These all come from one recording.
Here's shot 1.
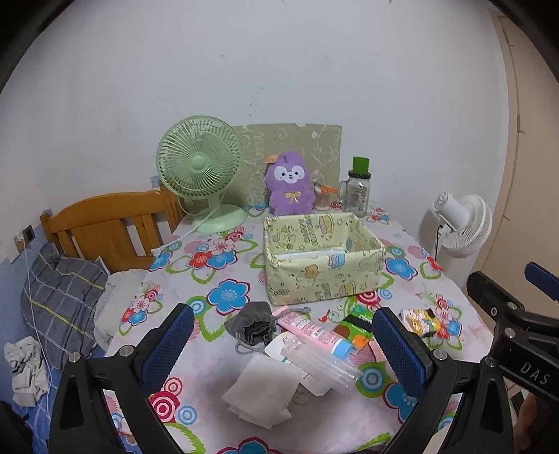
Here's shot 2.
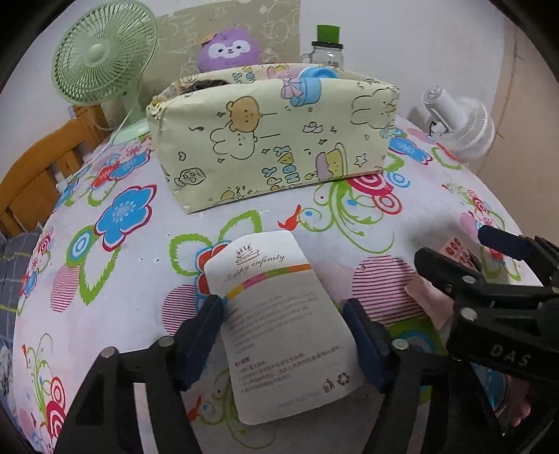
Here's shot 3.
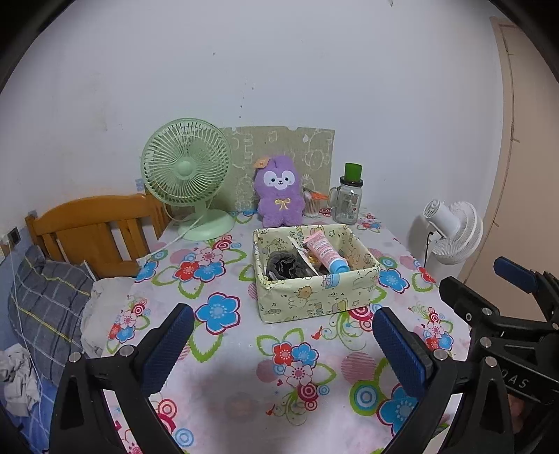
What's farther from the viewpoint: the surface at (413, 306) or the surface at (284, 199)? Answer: the surface at (284, 199)
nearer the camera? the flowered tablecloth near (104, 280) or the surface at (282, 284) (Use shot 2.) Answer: the surface at (282, 284)
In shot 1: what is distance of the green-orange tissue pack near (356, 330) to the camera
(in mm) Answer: roughly 281 mm
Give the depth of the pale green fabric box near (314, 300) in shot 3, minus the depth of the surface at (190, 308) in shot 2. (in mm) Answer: 194 mm
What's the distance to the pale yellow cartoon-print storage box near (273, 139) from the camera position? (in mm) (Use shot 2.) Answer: roughly 135 mm
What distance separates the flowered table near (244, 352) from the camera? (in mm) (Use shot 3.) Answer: roughly 296 mm
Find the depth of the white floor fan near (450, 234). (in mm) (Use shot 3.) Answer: roughly 672 mm
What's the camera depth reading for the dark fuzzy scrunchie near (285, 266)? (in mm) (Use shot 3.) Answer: roughly 339 mm
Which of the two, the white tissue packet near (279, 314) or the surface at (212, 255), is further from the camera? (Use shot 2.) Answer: the surface at (212, 255)
